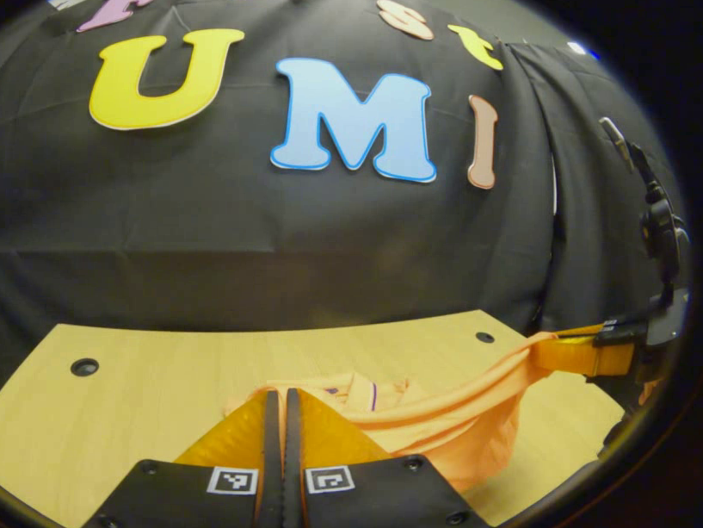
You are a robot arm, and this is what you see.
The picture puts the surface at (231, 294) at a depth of 50.7cm.
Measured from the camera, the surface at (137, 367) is 33.3cm away.
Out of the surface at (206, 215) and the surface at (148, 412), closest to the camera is the surface at (148, 412).
